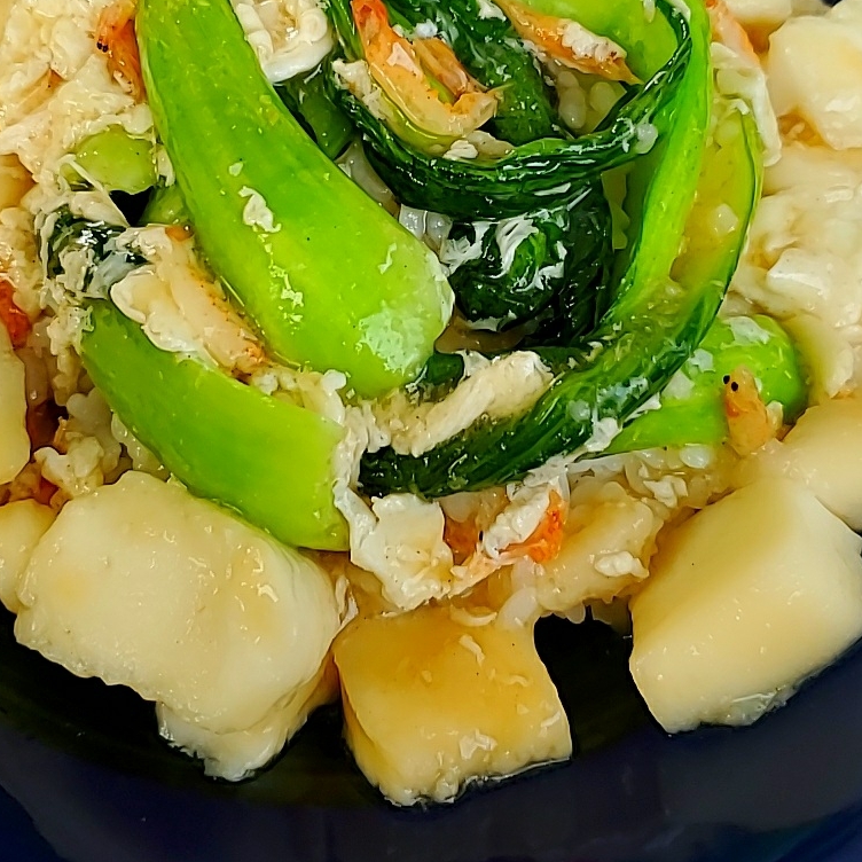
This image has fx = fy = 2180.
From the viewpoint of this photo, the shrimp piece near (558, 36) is 38 cm away.
